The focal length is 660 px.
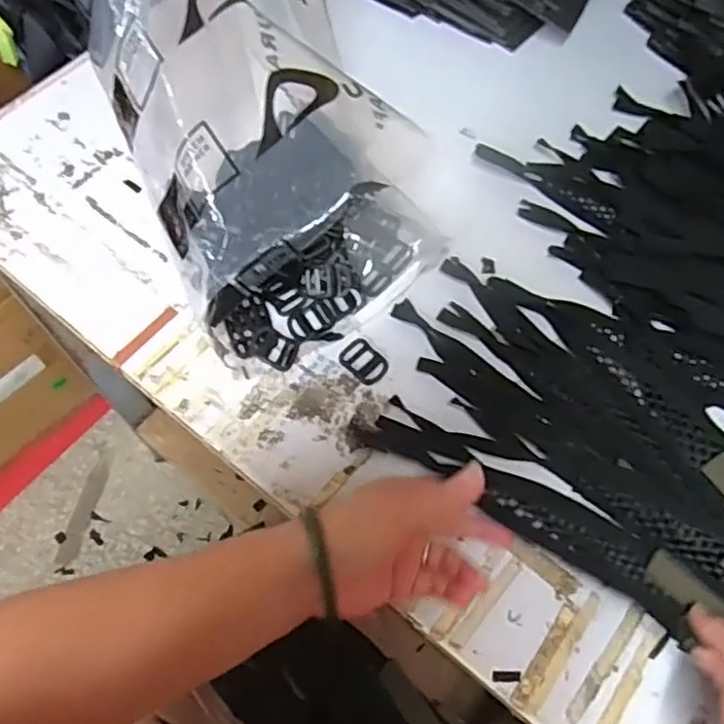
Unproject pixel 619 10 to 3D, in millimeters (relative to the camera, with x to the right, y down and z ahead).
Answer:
(268, -366, 688)

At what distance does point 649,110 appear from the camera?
2.034 feet

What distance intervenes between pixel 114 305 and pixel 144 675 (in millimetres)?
286

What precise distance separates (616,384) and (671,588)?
0.506 ft

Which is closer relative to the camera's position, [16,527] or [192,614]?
[192,614]

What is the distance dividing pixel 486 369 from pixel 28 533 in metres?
0.981

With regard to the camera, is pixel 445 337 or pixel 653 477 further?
pixel 445 337

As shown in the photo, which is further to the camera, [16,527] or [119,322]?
[16,527]

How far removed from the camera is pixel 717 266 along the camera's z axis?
50.5 centimetres

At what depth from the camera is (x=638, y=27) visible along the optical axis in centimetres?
67.7

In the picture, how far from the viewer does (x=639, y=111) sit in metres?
0.621

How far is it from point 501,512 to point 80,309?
352 mm

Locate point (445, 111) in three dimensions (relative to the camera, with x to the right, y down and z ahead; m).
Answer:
(0.079, -0.236, 0.623)

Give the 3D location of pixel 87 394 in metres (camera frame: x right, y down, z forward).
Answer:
(-0.487, 0.058, 1.175)

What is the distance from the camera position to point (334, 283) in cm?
52.8

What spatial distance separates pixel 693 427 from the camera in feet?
1.535

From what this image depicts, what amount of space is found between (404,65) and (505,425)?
37.5 cm

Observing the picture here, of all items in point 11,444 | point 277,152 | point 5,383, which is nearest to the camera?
point 277,152

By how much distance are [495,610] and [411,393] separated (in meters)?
0.162

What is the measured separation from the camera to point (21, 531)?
1.153 m

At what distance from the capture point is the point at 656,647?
43.5 cm

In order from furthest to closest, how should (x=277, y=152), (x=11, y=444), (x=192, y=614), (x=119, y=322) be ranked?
(x=11, y=444), (x=277, y=152), (x=119, y=322), (x=192, y=614)

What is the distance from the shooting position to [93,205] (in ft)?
1.849
